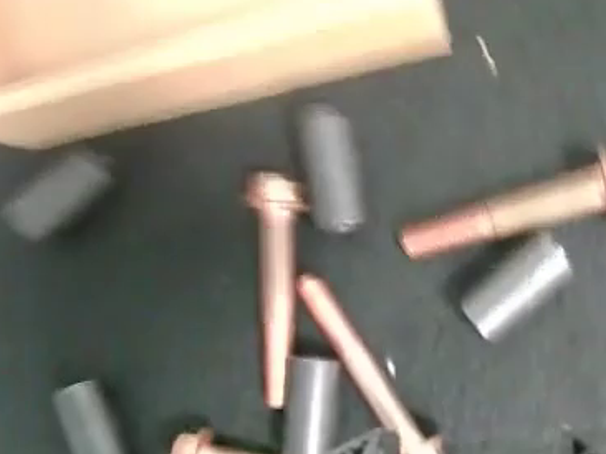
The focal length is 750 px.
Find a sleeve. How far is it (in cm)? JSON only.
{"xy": [310, 406], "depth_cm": 25.3}
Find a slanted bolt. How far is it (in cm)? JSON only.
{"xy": [360, 367], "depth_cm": 25.6}
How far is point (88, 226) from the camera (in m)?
0.294
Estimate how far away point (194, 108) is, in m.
0.273
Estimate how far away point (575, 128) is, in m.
0.254
